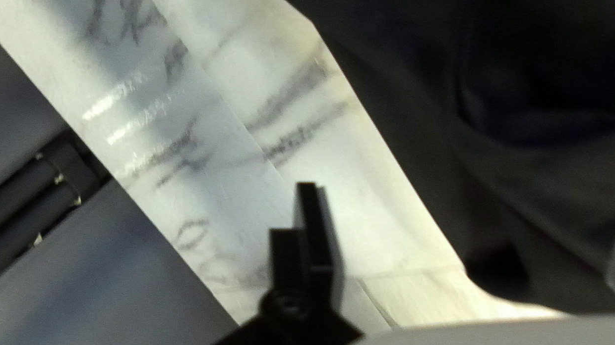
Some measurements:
How far is the surface at <609, 50> from me, looking through this camera? (in inches) Digits only.
7.3

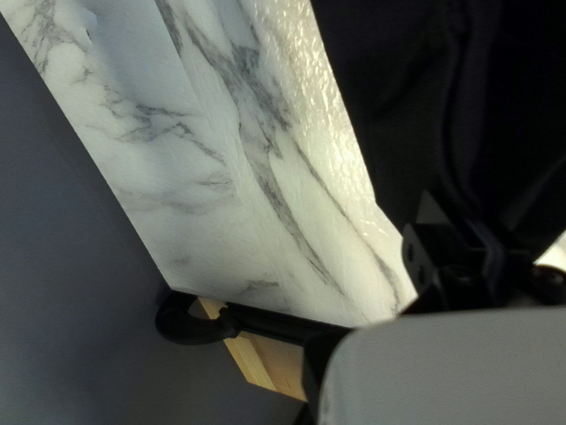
How far is the surface at <270, 76> from me, looking through this camera? (in inches) Digits only.
9.3

